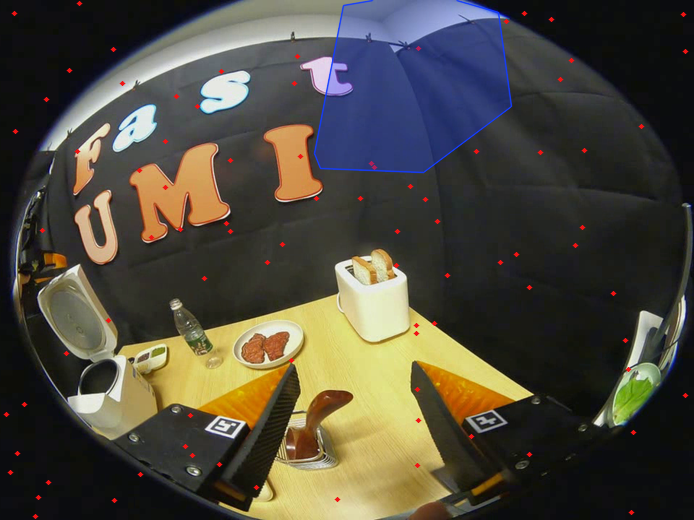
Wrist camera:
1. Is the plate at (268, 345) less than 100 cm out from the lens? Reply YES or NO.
YES
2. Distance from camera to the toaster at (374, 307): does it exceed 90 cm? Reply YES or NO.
NO
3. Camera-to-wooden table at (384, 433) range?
25.1 cm
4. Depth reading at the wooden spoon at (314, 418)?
17.4 cm
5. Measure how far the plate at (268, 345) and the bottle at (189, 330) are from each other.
20.8 cm
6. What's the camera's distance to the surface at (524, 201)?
54.1 cm
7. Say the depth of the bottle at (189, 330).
43.3 cm
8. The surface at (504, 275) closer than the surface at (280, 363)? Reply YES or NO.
NO
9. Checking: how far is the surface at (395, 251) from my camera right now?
88.6 cm
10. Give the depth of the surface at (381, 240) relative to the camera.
85.6 cm
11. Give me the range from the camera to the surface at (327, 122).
67.4 cm
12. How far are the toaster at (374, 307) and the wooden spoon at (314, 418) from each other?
29.9 cm
